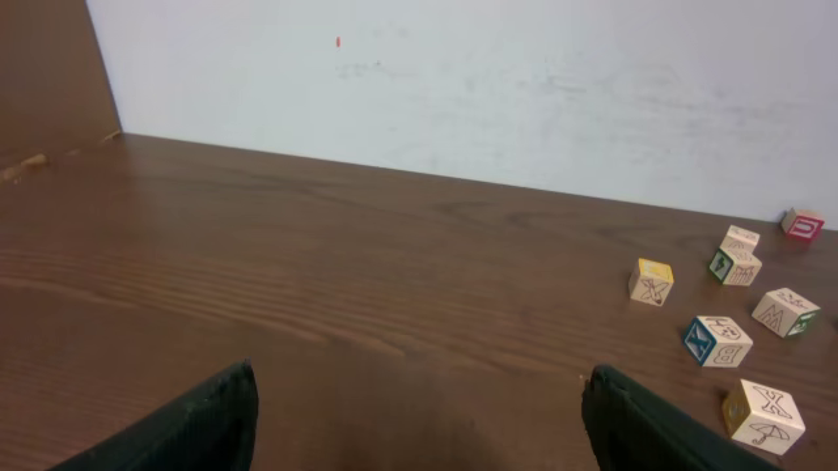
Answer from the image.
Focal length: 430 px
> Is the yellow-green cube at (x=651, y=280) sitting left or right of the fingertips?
right
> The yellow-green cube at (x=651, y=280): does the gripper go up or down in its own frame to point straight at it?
down
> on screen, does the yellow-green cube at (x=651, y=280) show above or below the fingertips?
above
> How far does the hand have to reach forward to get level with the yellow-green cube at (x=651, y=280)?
0.267 meters
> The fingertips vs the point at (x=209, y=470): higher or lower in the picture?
higher
